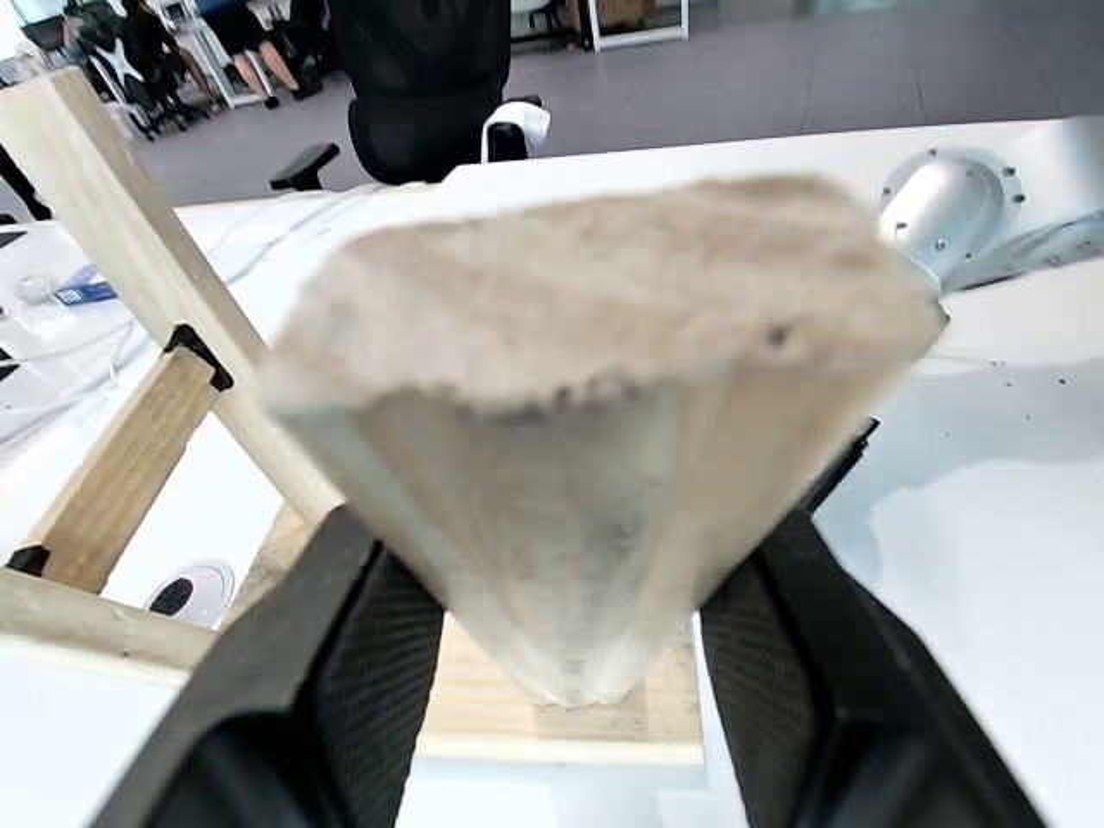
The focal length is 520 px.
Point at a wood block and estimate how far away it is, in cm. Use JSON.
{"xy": [59, 133], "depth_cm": 15.0}
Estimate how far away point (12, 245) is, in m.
0.773
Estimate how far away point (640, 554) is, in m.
0.061
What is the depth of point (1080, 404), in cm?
29.0
